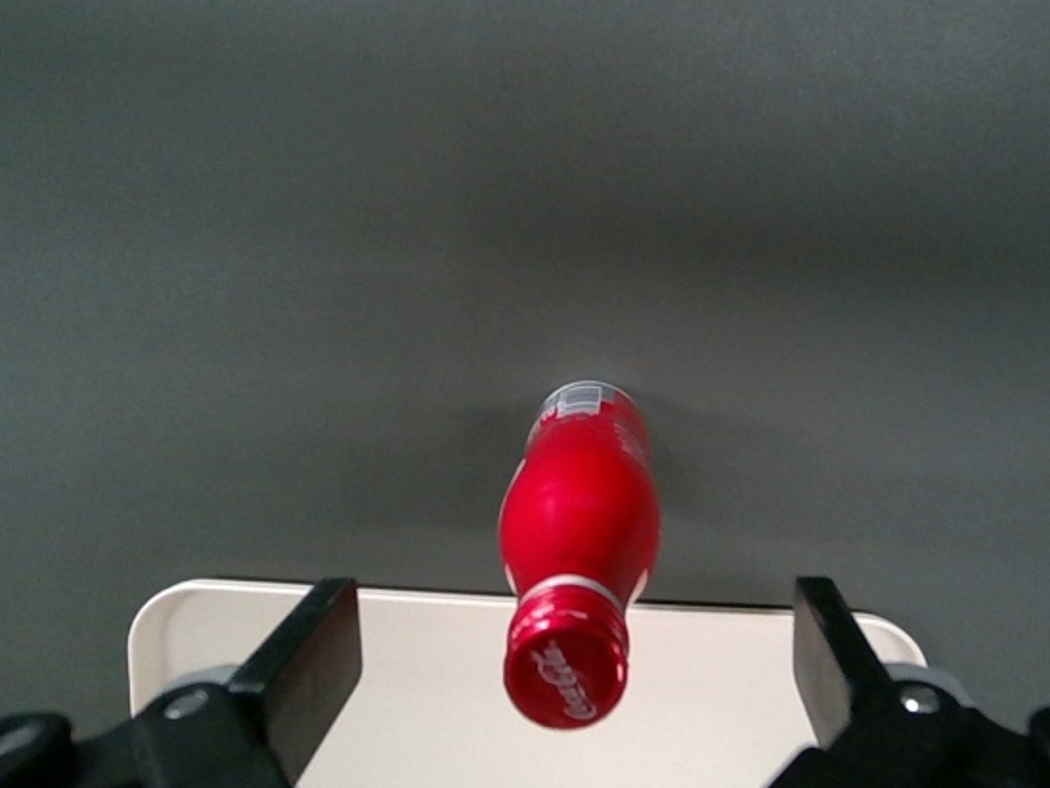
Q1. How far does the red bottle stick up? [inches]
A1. Around 7.2 inches

